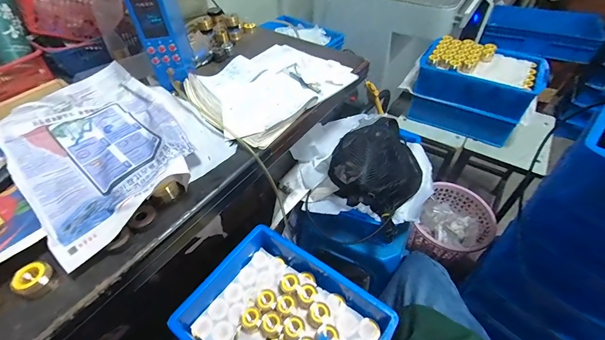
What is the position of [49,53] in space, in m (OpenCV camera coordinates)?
(-0.580, -0.267, 0.665)

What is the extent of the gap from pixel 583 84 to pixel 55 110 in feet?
7.08

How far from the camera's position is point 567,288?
570 millimetres

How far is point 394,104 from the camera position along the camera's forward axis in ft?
5.64

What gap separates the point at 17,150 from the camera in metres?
0.47

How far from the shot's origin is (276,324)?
56.2 centimetres

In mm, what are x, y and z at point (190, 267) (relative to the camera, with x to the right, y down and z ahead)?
(-307, 267, 800)

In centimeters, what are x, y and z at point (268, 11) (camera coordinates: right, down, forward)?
(-20.6, -95.9, 176.0)

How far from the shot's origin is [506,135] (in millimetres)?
972

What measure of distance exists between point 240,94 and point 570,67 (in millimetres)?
1740

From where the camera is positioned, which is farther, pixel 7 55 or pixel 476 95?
pixel 476 95

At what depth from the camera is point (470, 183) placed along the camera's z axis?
1.52 meters

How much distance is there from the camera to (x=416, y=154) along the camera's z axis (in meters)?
0.79

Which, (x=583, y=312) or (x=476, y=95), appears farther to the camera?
(x=476, y=95)

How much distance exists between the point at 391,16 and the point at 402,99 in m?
0.57

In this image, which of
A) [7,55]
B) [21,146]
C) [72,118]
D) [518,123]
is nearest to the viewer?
[21,146]

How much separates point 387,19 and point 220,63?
0.79 meters

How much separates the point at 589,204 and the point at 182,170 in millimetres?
641

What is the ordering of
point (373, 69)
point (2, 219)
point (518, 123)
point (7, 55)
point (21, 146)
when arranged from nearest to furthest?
point (2, 219) → point (21, 146) → point (7, 55) → point (518, 123) → point (373, 69)

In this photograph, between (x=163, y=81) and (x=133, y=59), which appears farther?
(x=133, y=59)

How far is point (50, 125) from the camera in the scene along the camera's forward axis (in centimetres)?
52.0

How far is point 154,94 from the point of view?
23.03 inches

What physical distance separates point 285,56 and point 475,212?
88.5 centimetres
